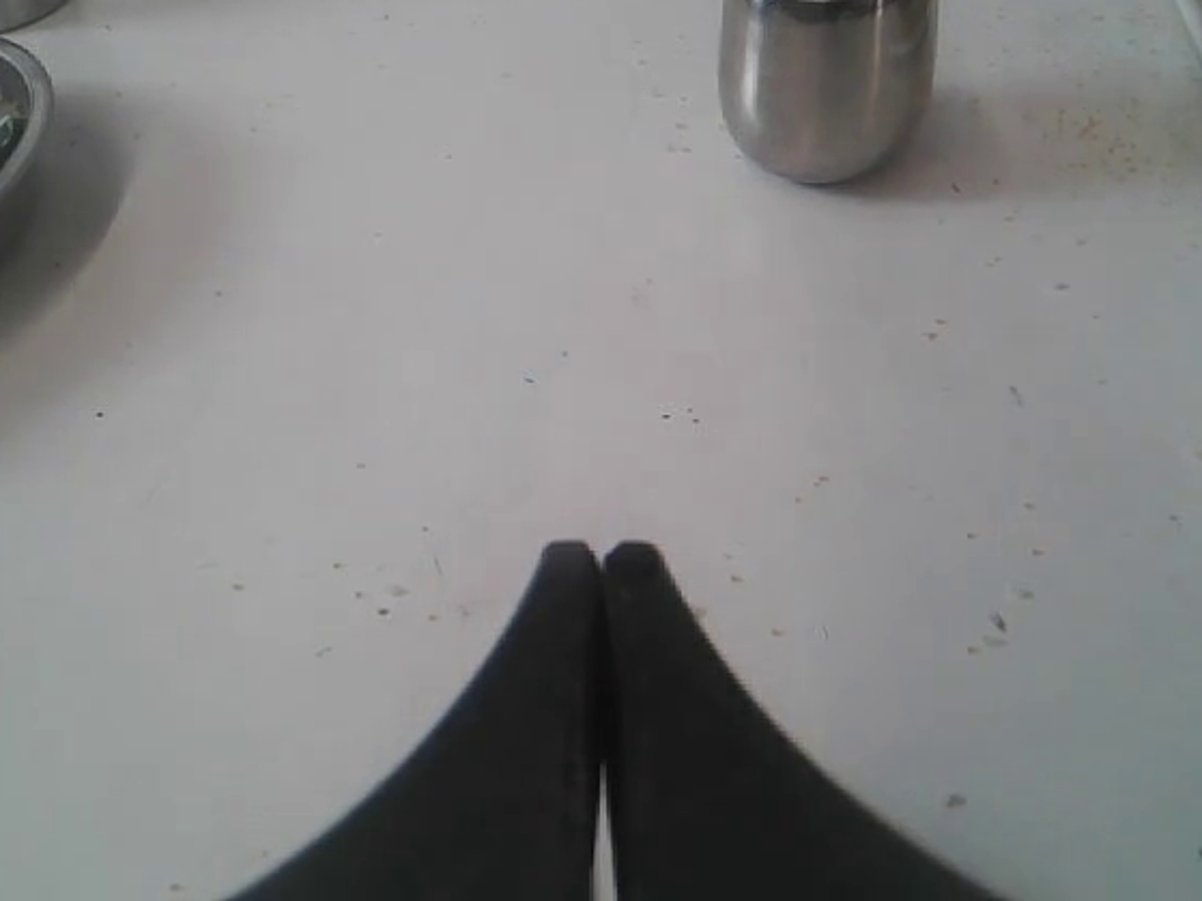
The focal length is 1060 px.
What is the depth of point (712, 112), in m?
0.42
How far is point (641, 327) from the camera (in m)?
0.33
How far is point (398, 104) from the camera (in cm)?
44.8
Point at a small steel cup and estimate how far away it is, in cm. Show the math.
Position in the image: (831, 3)
Opposite edges: (723, 38), (933, 54)
Apparent size = √((933 - 723)² + (54 - 38)²) = 211 px
Real size ≈ 6.8 cm
Distance from the camera = focal length × real size / apparent size = 1060 × 6.8 / 211 = 34.2 cm
